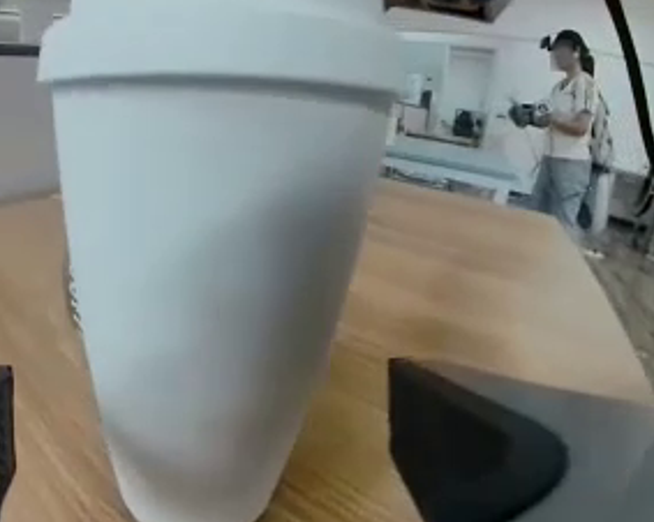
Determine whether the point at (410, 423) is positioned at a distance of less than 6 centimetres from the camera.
no
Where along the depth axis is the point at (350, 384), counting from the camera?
23.7 centimetres
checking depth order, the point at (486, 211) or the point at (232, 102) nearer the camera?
the point at (232, 102)
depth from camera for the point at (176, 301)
6.2 centimetres
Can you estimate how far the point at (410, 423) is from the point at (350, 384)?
12.8 centimetres
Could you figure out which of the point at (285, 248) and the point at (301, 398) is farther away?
the point at (301, 398)
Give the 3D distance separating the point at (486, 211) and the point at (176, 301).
75.9 centimetres
